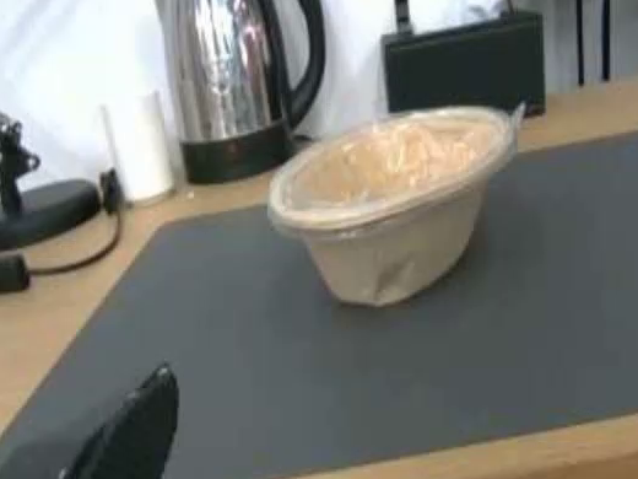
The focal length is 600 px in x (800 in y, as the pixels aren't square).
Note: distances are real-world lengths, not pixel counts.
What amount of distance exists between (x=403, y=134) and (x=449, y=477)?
0.28 m

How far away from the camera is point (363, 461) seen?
0.817 ft

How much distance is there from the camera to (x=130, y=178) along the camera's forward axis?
734 mm

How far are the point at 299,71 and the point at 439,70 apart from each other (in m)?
0.21

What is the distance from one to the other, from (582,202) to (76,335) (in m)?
0.39

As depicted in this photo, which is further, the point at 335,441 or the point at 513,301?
the point at 513,301

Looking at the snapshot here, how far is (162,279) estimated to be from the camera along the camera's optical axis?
50.4 centimetres

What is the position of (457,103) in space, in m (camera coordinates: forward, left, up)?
(0.749, -0.176, 0.127)

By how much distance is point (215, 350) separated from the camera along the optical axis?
14.60 inches

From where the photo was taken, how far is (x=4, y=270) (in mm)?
565

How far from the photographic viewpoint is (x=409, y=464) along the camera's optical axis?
23.9cm

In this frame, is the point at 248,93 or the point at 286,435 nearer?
the point at 286,435

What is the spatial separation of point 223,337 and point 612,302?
9.18 inches

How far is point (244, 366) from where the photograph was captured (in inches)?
13.54

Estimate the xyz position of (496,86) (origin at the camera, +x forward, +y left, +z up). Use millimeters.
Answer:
(741, -223, 142)

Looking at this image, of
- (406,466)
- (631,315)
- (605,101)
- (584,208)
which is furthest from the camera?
(605,101)

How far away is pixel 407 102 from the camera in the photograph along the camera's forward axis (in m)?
0.75

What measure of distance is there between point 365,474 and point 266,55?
1.926 feet

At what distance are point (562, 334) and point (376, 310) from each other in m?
0.12

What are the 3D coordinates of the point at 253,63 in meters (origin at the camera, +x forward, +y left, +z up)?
(0.749, 0.077, 0.159)

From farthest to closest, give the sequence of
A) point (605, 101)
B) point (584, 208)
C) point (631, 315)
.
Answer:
point (605, 101) → point (584, 208) → point (631, 315)

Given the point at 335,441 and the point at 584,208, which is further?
the point at 584,208

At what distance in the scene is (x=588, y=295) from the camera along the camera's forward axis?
1.072 ft
